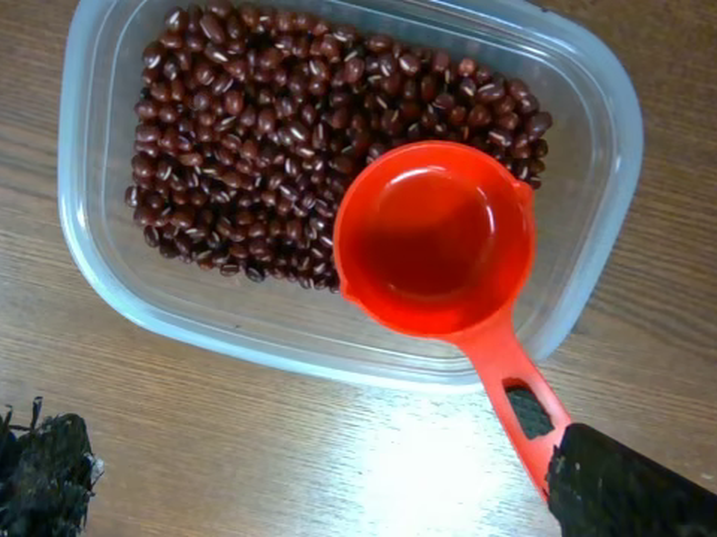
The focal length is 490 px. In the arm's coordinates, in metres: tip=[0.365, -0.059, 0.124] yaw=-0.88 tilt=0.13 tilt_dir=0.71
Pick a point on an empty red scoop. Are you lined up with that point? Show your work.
Empty red scoop: at (435, 237)
Where the gripper would land: (329, 283)
Offset right in the image ≈ 0.033 m
Offset up in the image ≈ 0.024 m
Image right, in the arm's axes = (cos(yaw), sin(yaw)) = (cos(-0.88), sin(-0.88)) = (0.637, -0.771)
Image up, in the arm's axes = (-sin(yaw), cos(yaw)) = (0.771, 0.637)
Move = offset right × image right + offset up × image up = 0.033 × (0.637, -0.771) + 0.024 × (0.771, 0.637) = (0.040, -0.010) m
Target = tip + move = (0.365, -0.059) + (0.040, -0.010) = (0.405, -0.069) m
Length of the move = √(0.040² + (-0.010)²) = 0.041 m
Lined up (within 0.02 m)? 0.041 ≥ 0.02, so no
